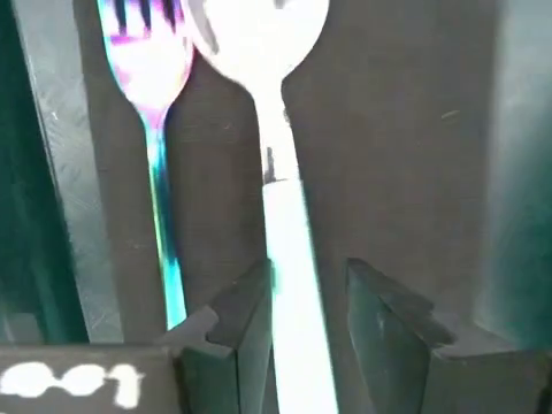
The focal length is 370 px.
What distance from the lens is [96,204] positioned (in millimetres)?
117

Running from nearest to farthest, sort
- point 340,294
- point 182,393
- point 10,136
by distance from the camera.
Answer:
point 182,393, point 10,136, point 340,294

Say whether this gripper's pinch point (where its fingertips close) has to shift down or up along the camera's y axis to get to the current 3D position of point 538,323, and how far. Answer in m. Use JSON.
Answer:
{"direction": "down", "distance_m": 0.024}

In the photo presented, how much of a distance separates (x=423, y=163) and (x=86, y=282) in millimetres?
118

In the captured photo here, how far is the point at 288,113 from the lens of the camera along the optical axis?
0.374 feet

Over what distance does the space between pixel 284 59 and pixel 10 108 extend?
0.079m

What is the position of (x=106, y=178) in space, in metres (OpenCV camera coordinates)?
(-0.053, -0.009, 0.116)

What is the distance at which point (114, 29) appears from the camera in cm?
10.4

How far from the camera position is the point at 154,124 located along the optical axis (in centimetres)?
11.0

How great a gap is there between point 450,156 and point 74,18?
12.3cm

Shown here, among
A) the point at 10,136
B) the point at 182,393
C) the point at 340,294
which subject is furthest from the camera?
the point at 340,294

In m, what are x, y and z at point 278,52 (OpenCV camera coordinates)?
(0.001, -0.045, 0.107)

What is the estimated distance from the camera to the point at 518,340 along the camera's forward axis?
139 mm

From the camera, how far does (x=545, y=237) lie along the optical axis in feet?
0.441

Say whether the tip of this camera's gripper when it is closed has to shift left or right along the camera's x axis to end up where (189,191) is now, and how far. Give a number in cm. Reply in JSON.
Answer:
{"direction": "left", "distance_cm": 3.8}

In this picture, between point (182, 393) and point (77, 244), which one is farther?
point (77, 244)

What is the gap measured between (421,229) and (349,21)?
0.072m

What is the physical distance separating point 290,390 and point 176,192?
0.076 meters

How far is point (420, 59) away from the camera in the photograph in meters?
0.116

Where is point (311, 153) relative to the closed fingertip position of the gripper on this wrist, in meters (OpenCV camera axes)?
(0.000, -0.037, 0.008)

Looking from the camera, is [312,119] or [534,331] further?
[534,331]

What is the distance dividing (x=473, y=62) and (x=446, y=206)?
0.048 metres

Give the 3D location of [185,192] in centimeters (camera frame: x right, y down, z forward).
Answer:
(-2.9, -0.5, 11.8)

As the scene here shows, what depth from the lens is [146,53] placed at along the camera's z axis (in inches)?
4.15

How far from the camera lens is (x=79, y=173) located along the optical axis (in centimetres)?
11.4

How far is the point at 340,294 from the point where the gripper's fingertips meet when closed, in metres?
0.023

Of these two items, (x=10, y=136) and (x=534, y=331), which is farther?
(x=534, y=331)
